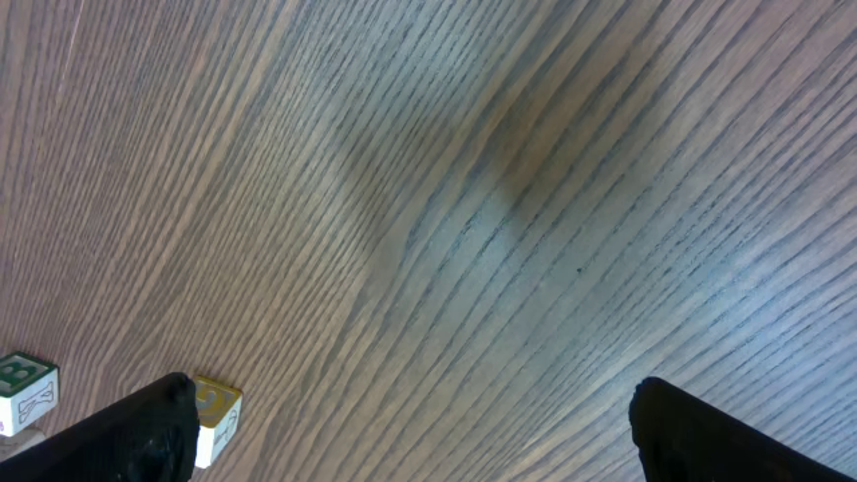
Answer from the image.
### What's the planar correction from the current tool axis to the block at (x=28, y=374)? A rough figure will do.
Left: 24 centimeters, down: 11 centimeters.

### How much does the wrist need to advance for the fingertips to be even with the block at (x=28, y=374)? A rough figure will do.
About 13 centimeters.

